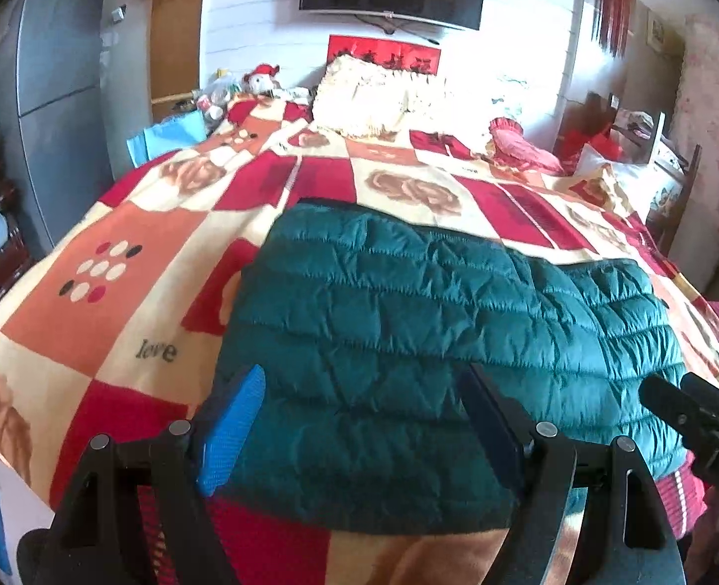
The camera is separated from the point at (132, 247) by 15.1 in.
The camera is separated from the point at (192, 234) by 16.5 in.
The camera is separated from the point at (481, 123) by 44.2 in.
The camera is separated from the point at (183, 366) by 9.9 in.
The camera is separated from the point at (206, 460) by 2.5 in.
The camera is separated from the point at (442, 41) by 38.2 in.
